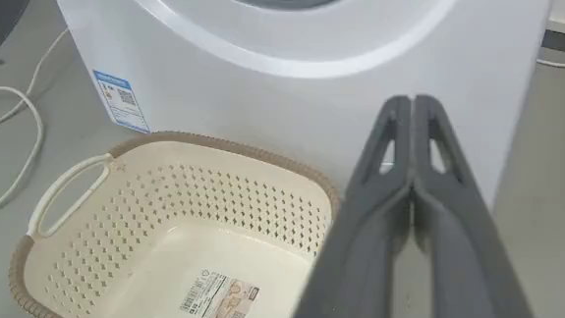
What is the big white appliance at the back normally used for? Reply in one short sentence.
It is normally used for washing clothes.

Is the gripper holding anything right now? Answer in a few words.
No, nothing

Who is nearer to the camera, the point at [466, 79] or the cream perforated basket located at [70, 242]?
the point at [466, 79]

How far does the camera sit from the point at [395, 82]?
0.485 m

What's the extra depth of the point at [143, 40] beyond the white washing machine located at [383, 28]?
0.187 m

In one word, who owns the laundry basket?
Unknown

